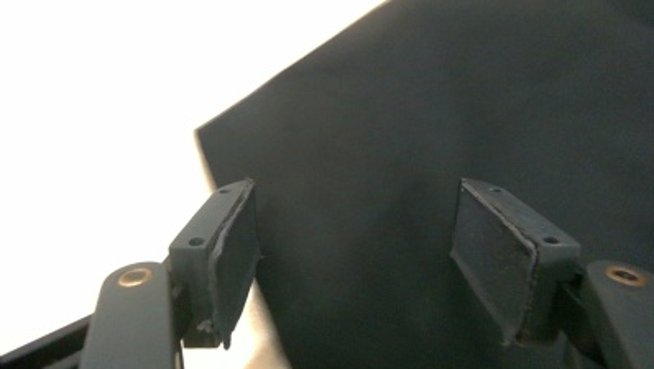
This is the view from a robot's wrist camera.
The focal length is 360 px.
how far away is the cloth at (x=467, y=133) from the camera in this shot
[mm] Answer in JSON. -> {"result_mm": 164}
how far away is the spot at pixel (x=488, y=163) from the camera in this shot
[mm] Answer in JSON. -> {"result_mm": 158}
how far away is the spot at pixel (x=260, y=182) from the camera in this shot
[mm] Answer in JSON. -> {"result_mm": 140}
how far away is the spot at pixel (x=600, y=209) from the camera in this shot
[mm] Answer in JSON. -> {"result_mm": 143}
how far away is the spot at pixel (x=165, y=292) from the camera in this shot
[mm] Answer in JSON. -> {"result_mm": 62}
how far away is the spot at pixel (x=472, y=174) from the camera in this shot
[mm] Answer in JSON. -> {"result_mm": 152}
